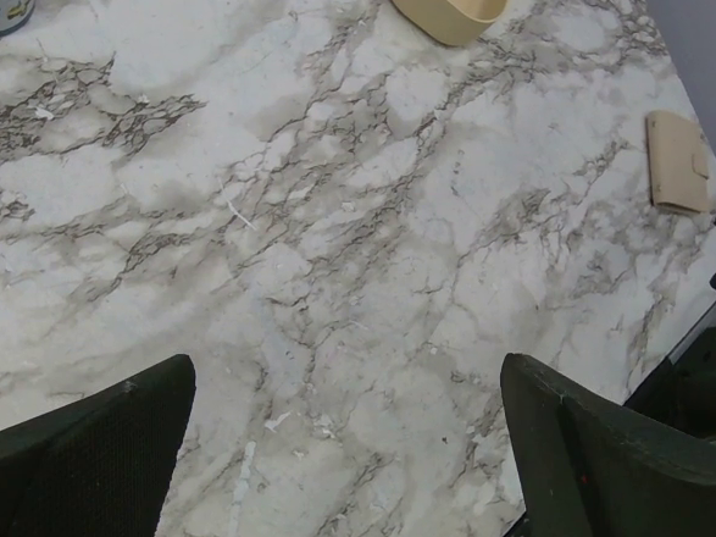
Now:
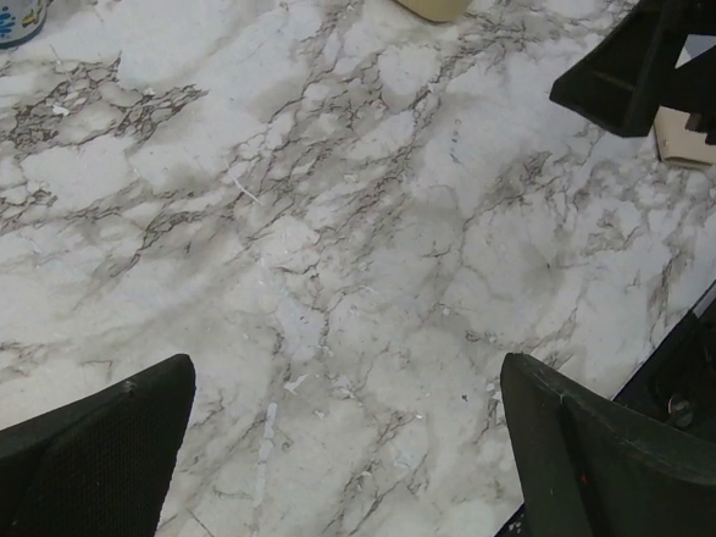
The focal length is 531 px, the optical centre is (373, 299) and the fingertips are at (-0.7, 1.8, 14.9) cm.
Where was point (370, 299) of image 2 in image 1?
[359, 335]
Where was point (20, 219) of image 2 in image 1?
out of view
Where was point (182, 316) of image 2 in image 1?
[162, 347]
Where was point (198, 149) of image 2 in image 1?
[191, 166]
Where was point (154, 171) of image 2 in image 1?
[142, 187]
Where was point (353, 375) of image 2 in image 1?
[335, 414]
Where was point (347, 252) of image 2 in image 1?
[339, 284]
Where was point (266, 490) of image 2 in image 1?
[238, 532]
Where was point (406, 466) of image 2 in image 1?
[382, 510]
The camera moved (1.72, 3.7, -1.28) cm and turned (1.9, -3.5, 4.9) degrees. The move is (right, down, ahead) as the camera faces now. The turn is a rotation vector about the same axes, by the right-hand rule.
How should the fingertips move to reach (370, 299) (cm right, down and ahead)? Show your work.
Same point in image 1: (359, 335)
Lens distortion: small
With the camera's turn undone = (359, 335) rotated by (-1.9, 3.5, -4.9) degrees = (395, 352)
Parallax in y = 352 - 299 = 53 px
Pixels from centre = 352 - 299 = 53 px
Depth = (focal length * move down - pixels from centre * move ahead) / parallax = (531 * 3.7 - 53 * (-1.28)) / 53 = (1964.7 - (-67.84)) / 53 = 2032.54 / 53 = 38.3 cm
Right of the camera = (x - centre x) * depth / focal length = (370 - 373) * 38.3 / 531 = -0.2 cm
Down from the camera = (y - centre y) * depth / focal length = (299 - 299) * 38.3 / 531 = 0.0 cm
Offset = (right, down, depth) - fingertips = (-0.2, 0.0, 38.3) - (-0.7, 1.8, 14.9) = (0.5, -1.8, 23.4) cm
If I closed now, would that point be between the fingertips? no
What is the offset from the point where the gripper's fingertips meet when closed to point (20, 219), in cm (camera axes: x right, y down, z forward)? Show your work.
Same point in image 1: out of view, so can't triangulate
Estimated depth: about 30.0 cm
Right of the camera: about -20.2 cm
Down from the camera: about -4.6 cm
Offset = (right, down, depth) - fingertips = (-20.2, -4.6, 30.0) - (-0.7, 1.8, 14.9) = (-19.5, -6.4, 15.1) cm
If I closed now, would that point be between the fingertips? no
